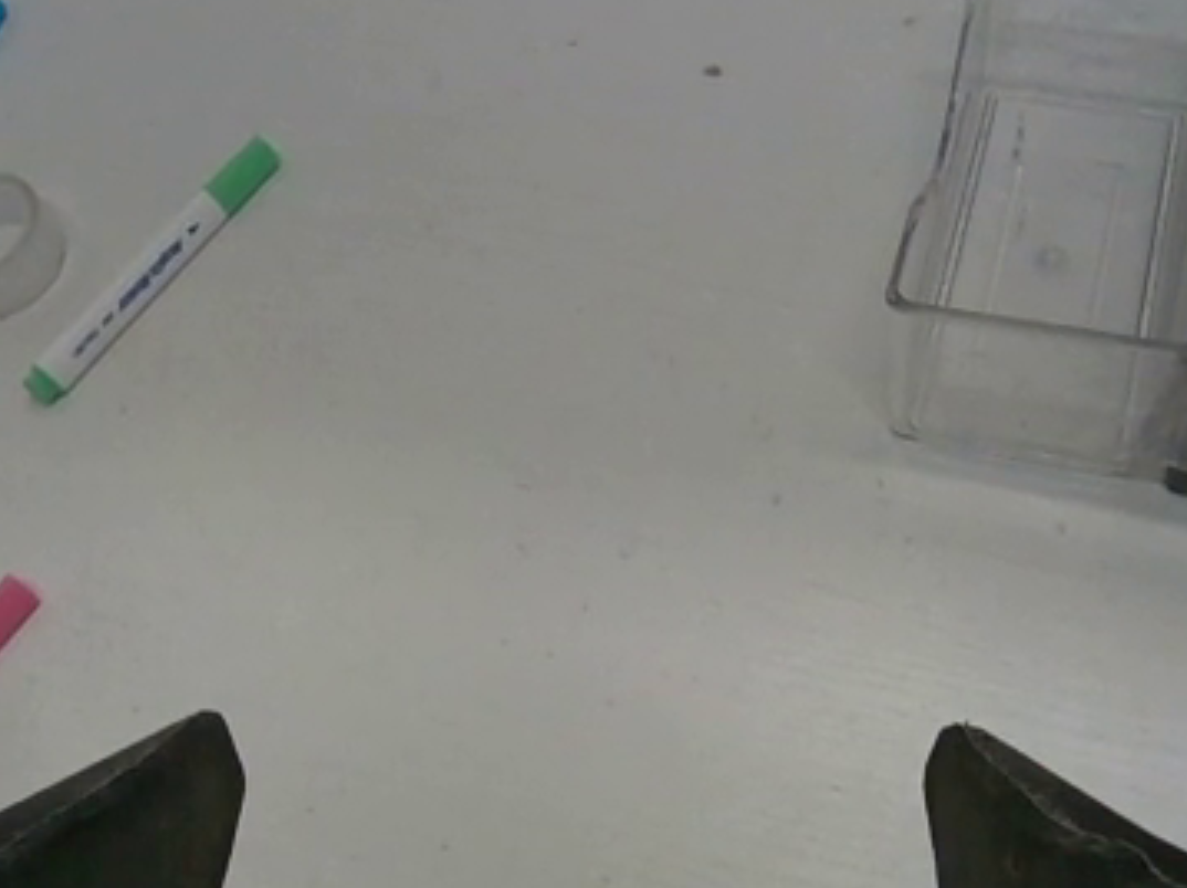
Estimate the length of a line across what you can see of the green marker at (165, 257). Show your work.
Physical span ~ 12.2 cm
Opposite edges: (34, 394), (271, 148)
Span in the image = sqrt((271 - 34)**2 + (394 - 148)**2) = 342 px
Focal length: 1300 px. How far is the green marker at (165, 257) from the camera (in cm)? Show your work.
Depth = focal length * physical span / span in the image = 1300 * 12.2 / 342 = 46.4 cm
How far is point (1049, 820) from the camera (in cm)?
11.1
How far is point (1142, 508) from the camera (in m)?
0.372
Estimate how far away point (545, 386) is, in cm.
41.6
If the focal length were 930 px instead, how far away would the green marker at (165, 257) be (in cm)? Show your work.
Depth = focal length * physical span / span in the image = 930 * 12.2 / 342 = 33.2 cm
